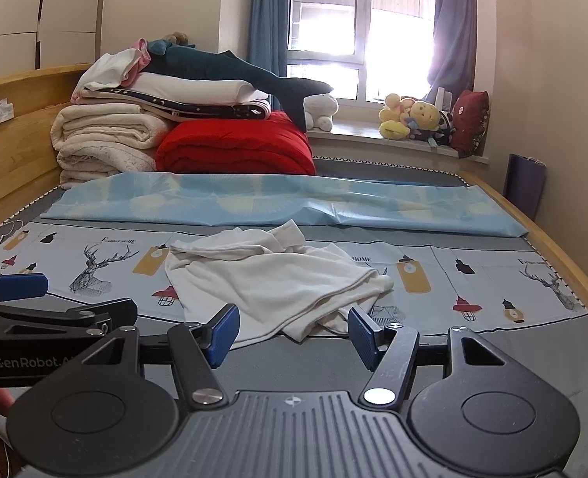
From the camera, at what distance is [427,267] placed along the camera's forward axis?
0.66m

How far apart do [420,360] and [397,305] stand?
0.50 metres

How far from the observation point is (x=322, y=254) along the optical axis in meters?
0.68

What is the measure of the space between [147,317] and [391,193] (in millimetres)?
862

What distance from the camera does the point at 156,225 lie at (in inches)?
31.43

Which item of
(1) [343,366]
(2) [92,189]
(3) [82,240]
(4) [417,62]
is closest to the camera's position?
(1) [343,366]

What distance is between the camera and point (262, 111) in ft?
3.30

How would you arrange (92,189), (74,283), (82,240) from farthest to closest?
(92,189)
(82,240)
(74,283)

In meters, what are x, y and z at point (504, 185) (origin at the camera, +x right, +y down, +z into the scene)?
(1.069, -0.271, 1.188)

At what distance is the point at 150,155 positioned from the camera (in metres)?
1.00

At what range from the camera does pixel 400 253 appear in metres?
0.72

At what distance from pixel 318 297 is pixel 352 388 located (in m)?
0.17

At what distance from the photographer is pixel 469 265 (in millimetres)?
672

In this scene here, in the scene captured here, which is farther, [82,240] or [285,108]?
[285,108]

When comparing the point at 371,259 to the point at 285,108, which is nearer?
the point at 371,259

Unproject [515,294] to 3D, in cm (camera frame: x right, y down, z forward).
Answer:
(54.6, 13.5, 56.3)

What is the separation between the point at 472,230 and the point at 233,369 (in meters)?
0.82

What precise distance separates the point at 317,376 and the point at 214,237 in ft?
1.51

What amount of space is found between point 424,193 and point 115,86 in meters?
1.29

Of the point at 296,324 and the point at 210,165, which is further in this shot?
the point at 210,165

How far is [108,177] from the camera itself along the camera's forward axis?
0.93 meters

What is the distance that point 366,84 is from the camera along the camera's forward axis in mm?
2043

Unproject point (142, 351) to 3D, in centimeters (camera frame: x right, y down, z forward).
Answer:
(-4.7, 3.5, 7.8)
